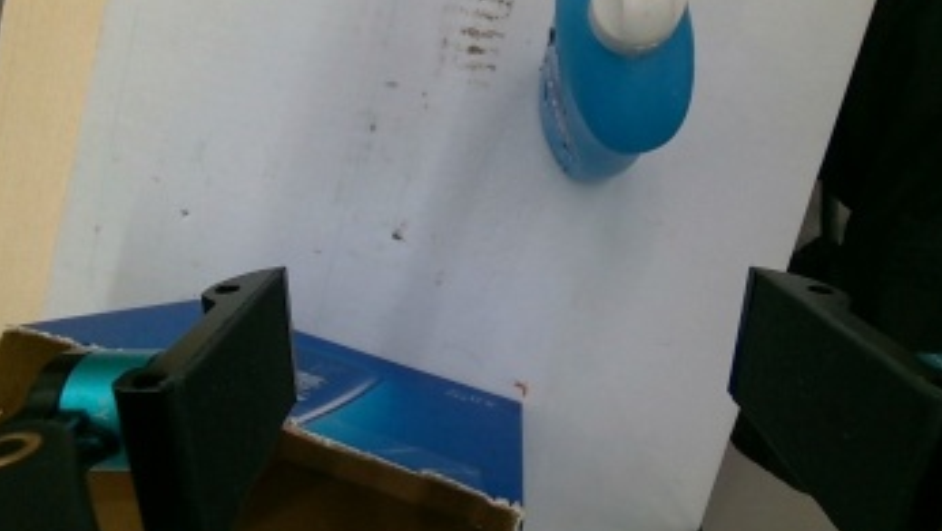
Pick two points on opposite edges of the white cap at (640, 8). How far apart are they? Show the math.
Real span ≈ 3.2 cm
Edges: (592, 8), (684, 8)
Span in the image = 684 - 592 = 92 px
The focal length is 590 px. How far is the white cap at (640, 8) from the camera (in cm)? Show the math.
Depth = focal length × real span / span in the image = 590 × 3.2 / 92 = 20.5 cm
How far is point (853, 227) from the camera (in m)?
0.45
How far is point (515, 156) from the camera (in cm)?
39.8
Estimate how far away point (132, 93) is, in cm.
41.7
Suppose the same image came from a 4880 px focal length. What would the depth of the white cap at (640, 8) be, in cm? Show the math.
Depth = focal length × real span / span in the image = 4880 × 3.2 / 92 = 169.7 cm
